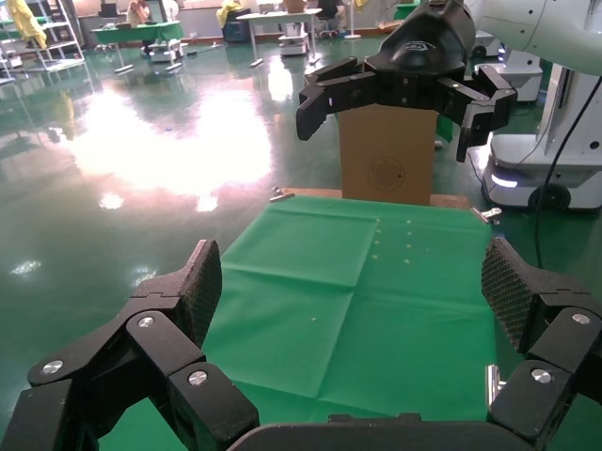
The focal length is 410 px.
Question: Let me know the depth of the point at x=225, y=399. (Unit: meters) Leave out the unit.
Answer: 0.083

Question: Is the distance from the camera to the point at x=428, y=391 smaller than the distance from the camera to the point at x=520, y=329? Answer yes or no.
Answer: No

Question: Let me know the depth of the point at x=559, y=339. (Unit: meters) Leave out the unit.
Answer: 0.093

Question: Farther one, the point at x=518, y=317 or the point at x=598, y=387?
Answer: point at x=518, y=317

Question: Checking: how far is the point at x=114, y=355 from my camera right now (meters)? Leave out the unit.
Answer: 0.105

